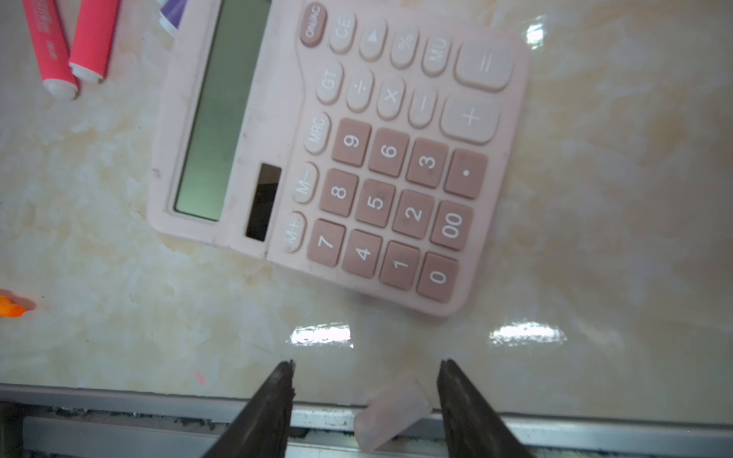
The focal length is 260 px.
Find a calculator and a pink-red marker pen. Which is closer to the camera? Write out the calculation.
Calculator: pixel (339, 118), depth ≈ 11.4 cm
Pink-red marker pen: pixel (59, 80), depth ≈ 17.0 cm
Depths: 11.4 < 17.0
Closer: calculator
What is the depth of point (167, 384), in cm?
15.9
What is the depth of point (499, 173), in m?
0.109
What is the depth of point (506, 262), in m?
0.118
